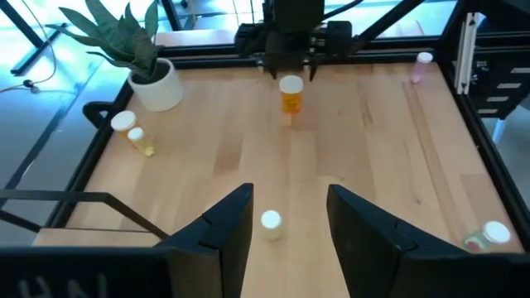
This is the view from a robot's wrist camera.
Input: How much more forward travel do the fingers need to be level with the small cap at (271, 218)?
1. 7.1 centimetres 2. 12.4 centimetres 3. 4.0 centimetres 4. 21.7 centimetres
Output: 4
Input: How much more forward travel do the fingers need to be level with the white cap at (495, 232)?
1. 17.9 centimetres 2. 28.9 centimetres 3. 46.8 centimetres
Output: 1
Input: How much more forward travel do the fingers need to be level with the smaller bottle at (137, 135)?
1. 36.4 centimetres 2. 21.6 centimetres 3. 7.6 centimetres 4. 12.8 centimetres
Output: 1
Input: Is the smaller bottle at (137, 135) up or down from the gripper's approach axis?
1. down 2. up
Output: 1
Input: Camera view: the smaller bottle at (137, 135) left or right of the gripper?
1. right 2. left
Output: 2
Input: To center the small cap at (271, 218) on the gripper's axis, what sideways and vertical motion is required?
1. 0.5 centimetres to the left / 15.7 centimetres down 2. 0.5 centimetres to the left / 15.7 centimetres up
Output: 1
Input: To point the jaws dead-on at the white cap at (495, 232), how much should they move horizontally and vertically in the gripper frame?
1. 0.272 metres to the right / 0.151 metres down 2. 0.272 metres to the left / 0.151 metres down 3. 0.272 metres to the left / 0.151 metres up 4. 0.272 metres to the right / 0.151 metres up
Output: 1
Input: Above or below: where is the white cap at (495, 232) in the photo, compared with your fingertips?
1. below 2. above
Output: 1
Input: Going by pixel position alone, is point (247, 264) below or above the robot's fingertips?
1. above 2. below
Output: 2
